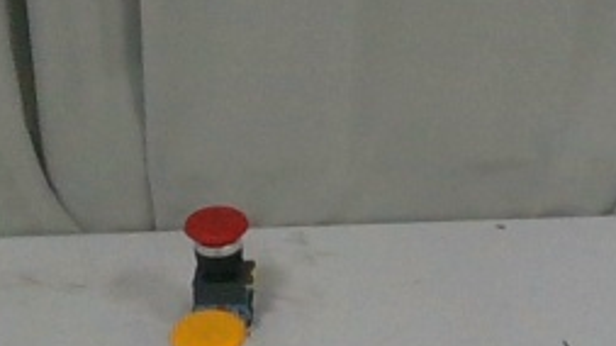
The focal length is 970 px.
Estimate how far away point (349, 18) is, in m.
0.601
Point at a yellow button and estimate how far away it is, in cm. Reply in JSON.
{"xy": [213, 337], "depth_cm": 48.3}
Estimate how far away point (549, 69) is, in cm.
62.6
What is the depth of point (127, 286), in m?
0.657
